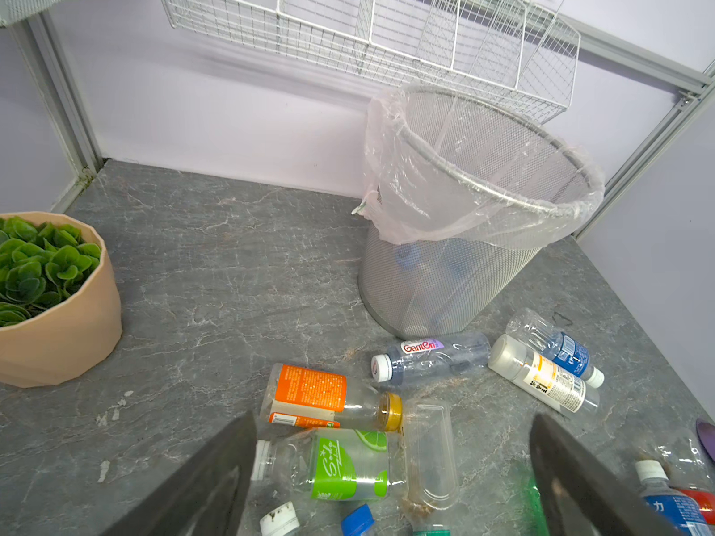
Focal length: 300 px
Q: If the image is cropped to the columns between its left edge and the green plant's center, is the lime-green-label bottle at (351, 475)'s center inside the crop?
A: No
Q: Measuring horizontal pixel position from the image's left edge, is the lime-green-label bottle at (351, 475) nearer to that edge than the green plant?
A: No
